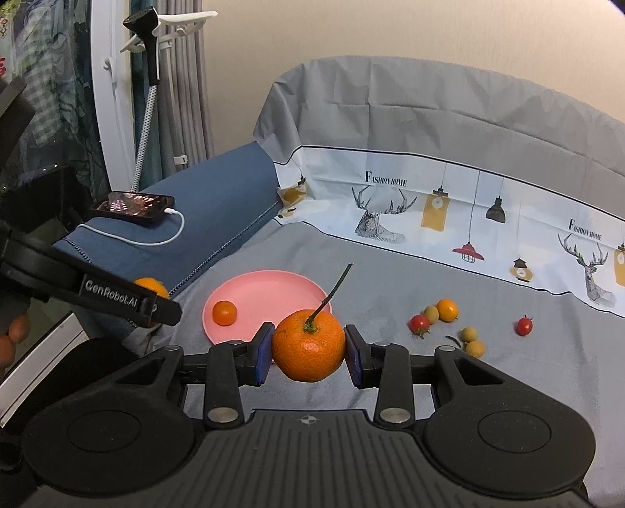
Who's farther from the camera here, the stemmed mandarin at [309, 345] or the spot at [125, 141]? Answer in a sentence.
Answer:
Given the stemmed mandarin at [309, 345] and the spot at [125, 141], the farther one from the lens is the spot at [125, 141].
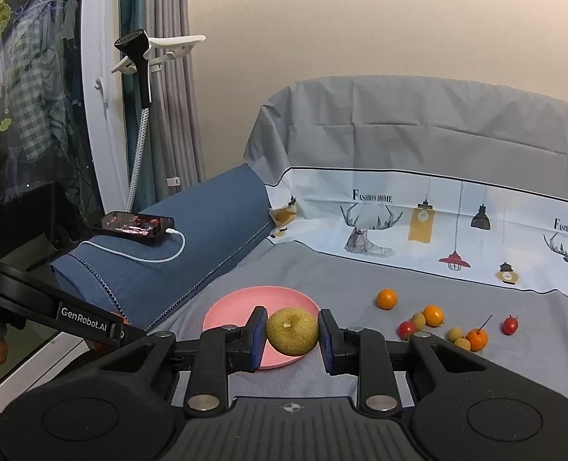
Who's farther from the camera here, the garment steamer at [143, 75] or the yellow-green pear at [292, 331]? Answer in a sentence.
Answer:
Given the garment steamer at [143, 75] and the yellow-green pear at [292, 331], the farther one from the lens is the garment steamer.
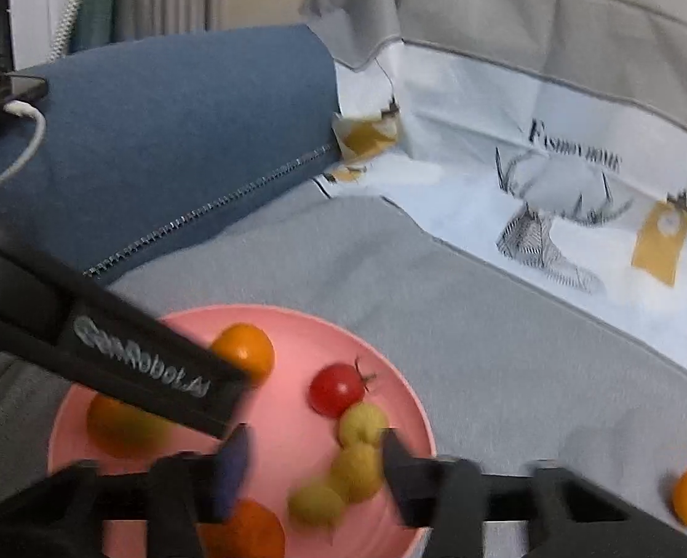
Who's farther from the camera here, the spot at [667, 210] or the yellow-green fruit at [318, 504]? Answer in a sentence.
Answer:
Given the spot at [667, 210] and the yellow-green fruit at [318, 504], the farther one from the lens is the spot at [667, 210].
